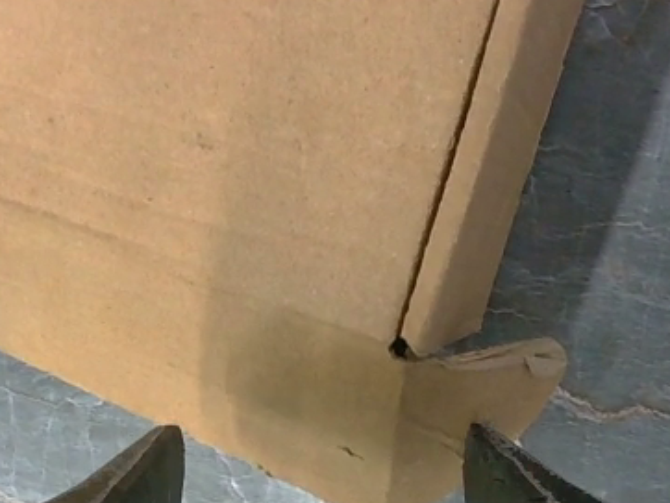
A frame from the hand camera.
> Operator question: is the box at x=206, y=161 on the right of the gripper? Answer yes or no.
No
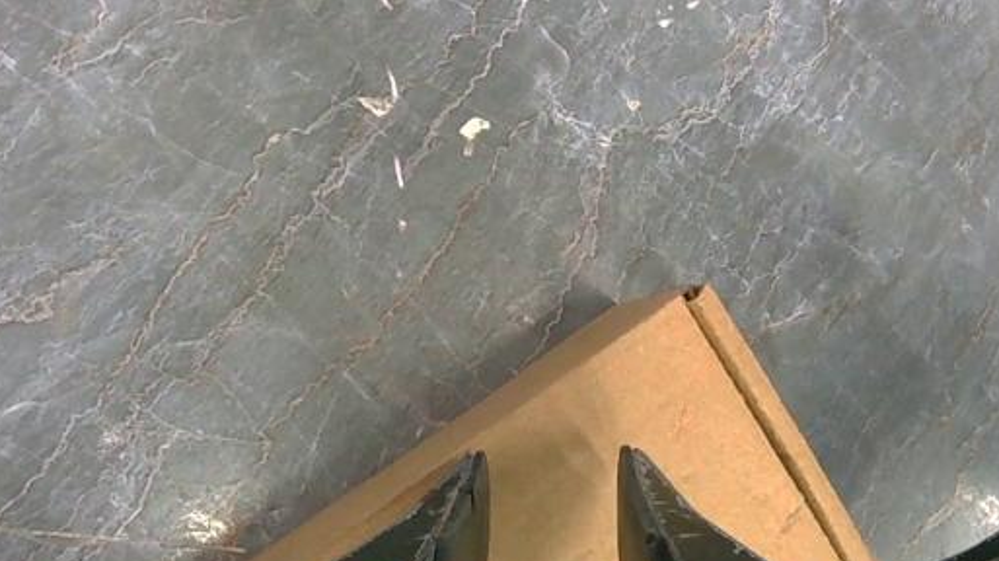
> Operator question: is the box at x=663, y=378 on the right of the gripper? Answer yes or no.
Yes
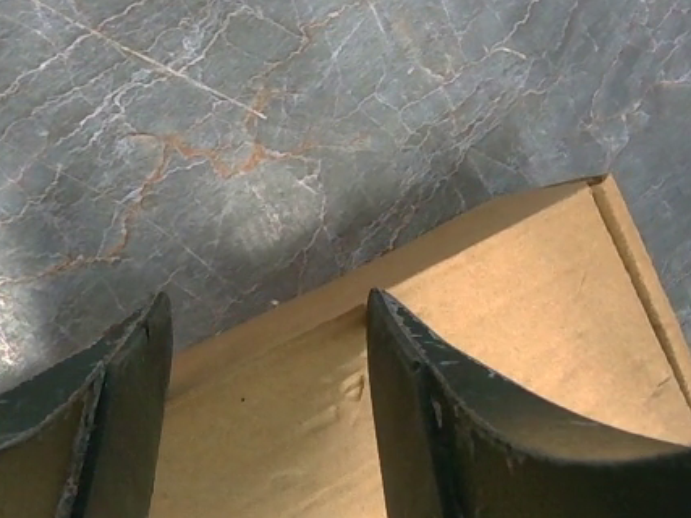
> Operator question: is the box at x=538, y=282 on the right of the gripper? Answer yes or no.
Yes
